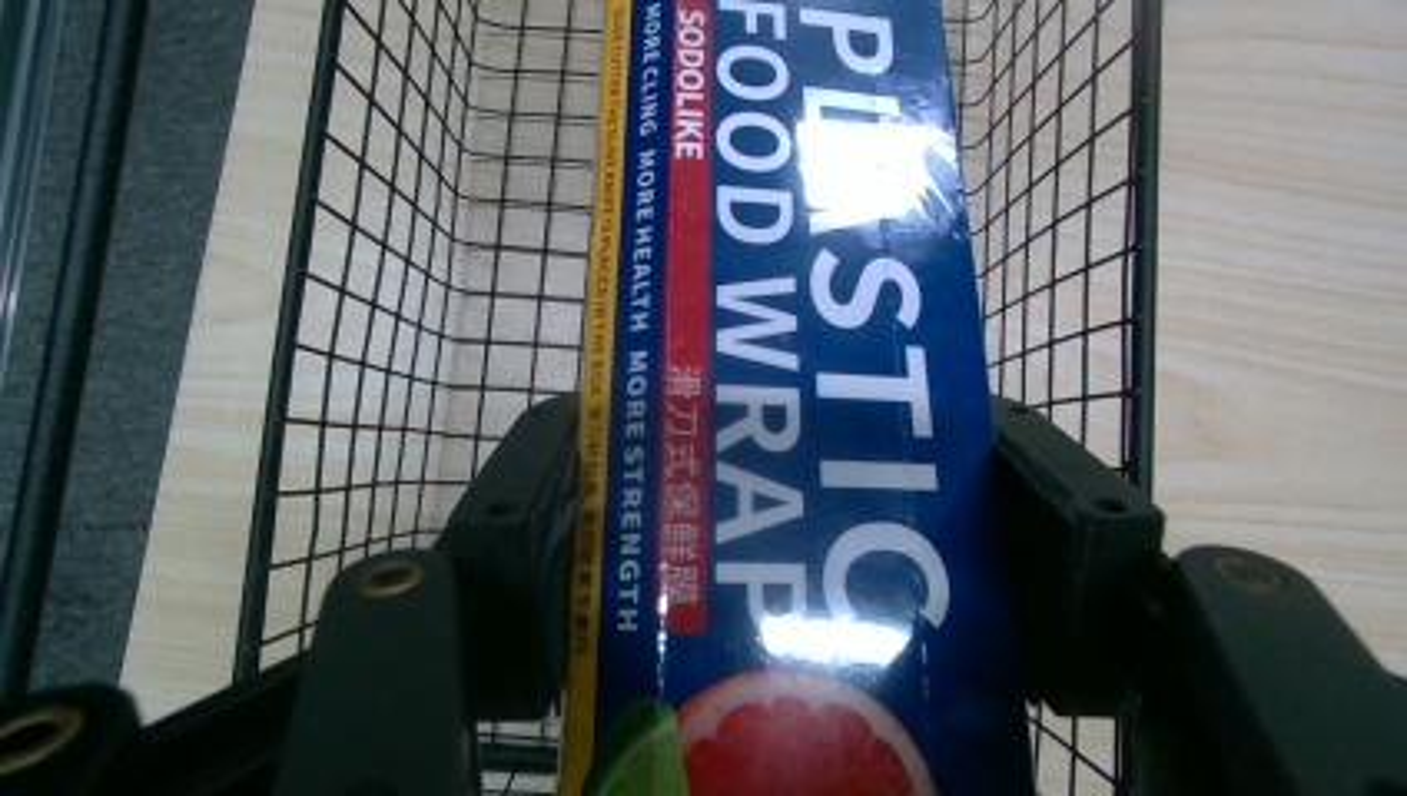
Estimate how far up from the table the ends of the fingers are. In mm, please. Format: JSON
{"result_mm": 89}
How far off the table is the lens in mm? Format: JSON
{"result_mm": 203}
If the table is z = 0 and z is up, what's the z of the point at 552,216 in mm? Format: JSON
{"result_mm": 0}
